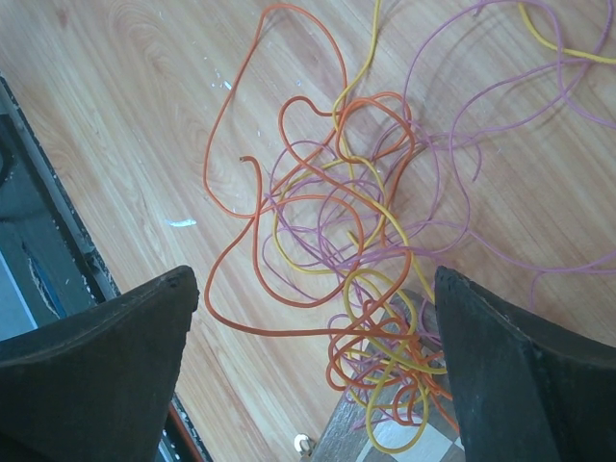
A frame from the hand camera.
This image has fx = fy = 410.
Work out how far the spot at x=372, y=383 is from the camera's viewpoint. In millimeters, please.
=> 208
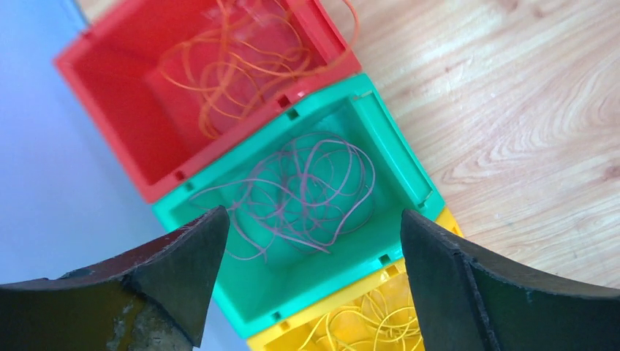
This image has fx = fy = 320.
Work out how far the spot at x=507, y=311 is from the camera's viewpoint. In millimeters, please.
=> 67
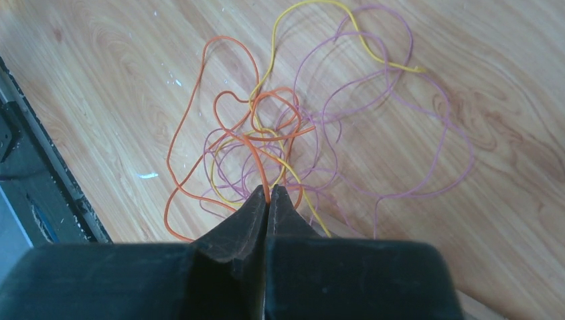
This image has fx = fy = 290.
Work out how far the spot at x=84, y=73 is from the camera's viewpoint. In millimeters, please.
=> 325
